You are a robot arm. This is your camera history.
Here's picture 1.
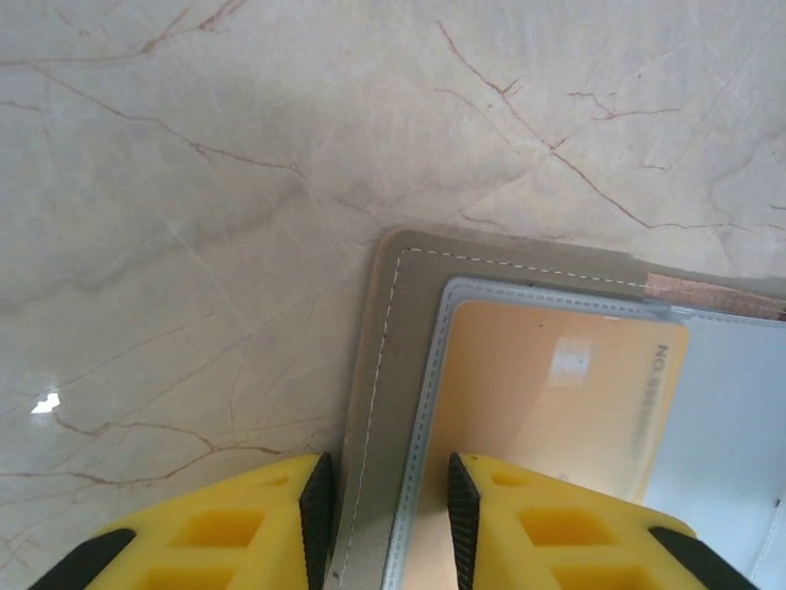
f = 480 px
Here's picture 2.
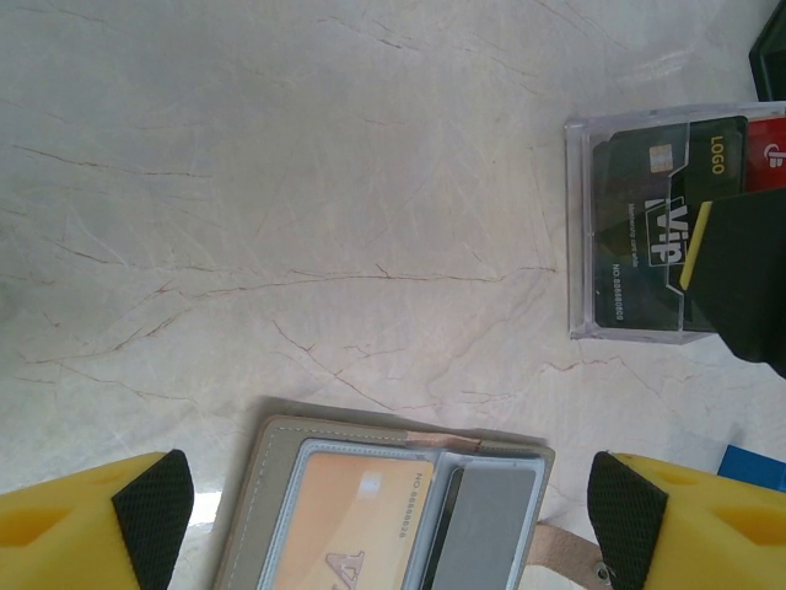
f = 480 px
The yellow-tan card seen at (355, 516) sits 88 mm from the gripper's fingertips.
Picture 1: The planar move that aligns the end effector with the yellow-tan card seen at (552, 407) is 34 mm right and 8 mm up.
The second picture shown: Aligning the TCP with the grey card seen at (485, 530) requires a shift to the right.
